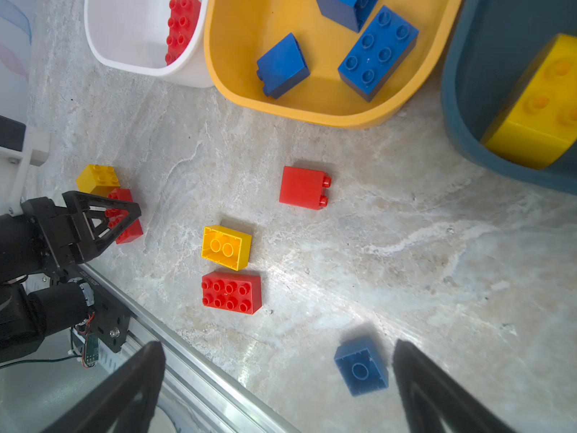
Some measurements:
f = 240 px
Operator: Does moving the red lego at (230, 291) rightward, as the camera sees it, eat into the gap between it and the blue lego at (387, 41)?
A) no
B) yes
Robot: B)
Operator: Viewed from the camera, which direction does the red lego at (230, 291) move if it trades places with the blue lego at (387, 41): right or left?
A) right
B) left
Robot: A)
